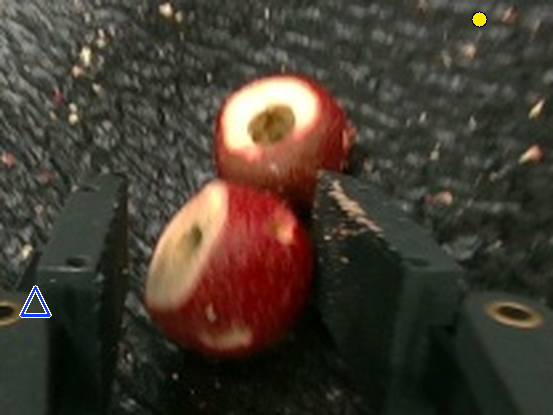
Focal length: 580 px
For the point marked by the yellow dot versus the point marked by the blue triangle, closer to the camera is the point marked by the blue triangle.
